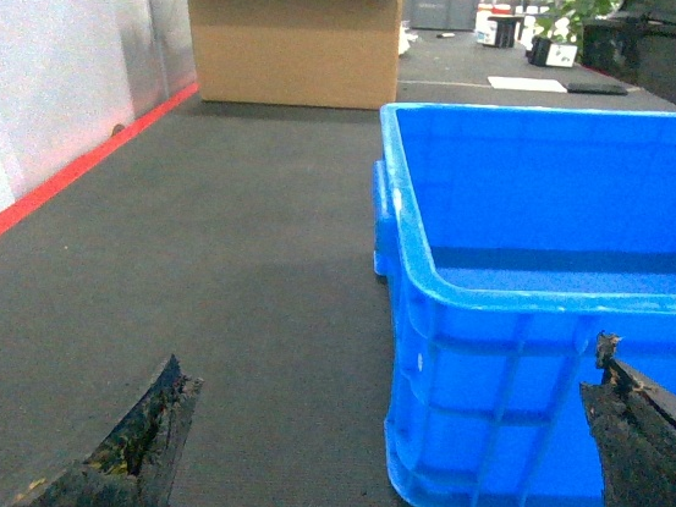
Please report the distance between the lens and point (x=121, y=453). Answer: about 7.6 cm
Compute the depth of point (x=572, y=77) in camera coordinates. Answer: about 168.1 cm
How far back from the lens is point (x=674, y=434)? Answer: about 7.7 cm
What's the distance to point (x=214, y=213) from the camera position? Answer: about 69.4 cm
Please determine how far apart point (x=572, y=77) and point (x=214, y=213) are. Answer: about 149.0 cm
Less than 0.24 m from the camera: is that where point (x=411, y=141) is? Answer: no
